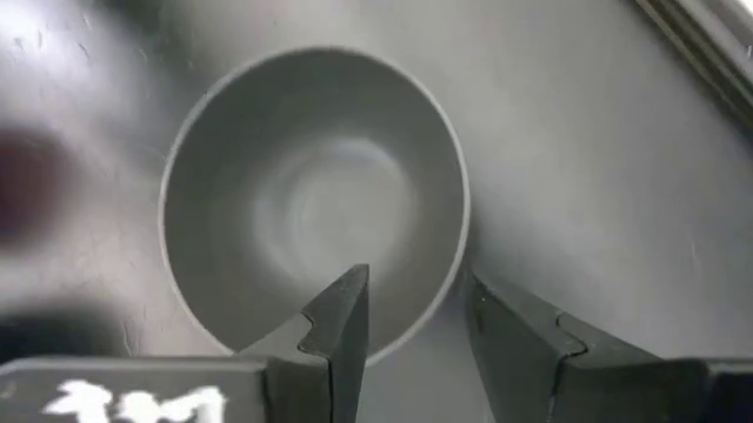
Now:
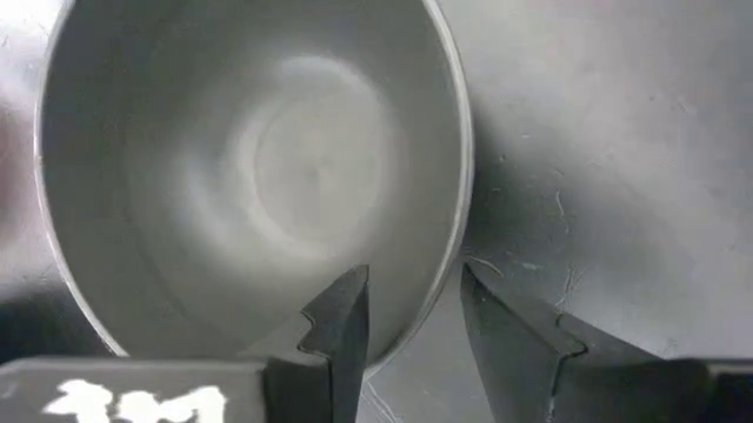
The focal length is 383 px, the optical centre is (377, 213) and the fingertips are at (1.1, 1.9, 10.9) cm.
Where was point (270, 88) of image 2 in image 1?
[322, 159]
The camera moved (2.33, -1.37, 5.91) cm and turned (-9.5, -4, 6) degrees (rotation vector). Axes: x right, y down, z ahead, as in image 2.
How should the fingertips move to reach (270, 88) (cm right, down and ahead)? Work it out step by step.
Same point in image 1: (322, 159)
Lens distortion: small
Without the rotation = (322, 159) rotated by (9.5, 4, -6) degrees = (339, 98)
Shift in x = 339 − 270 = 69 px
Pixels from centre = 339 − 377 = -38 px
Depth = (focal length × move right − pixels from centre × move ahead) / shift = (383 × 2.33 − (-38) × 5.91) / 69 = (892.39 − (-224.58)) / 69 = 1116.97 / 69 = 16.2 cm
Right of the camera = (x − centre x) × depth / focal length = (270 − 377) × 16.2 / 383 = -4.5 cm
Down from the camera = (y − centre y) × depth / focal length = (88 − 213) × 16.2 / 383 = -5.3 cm
Offset = (right, down, depth) − fingertips = (-4.5, -5.3, 16.2) − (1.1, 1.9, 10.9) = (-5.6, -7.2, 5.3) cm
If I closed now, would that point be between the fingertips? no
